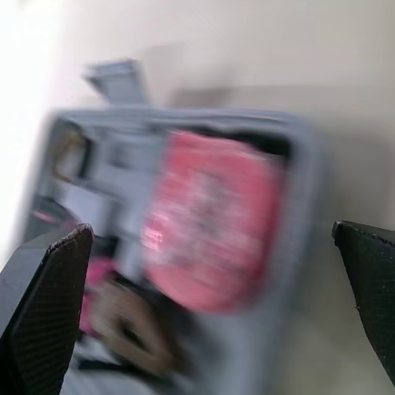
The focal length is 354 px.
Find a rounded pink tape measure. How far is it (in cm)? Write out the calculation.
Position in the image: (209, 218)
Edges: (187, 307), (233, 140)
Size in the image = √((233 - 187)² + (307 - 140)²) = 173 px
Physical size ≈ 5.1 cm
Depth = focal length × physical size / size in the image = 354 × 5.1 / 173 = 10.4 cm
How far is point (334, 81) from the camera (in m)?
0.100
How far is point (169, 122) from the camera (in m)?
0.132
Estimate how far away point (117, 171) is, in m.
0.169
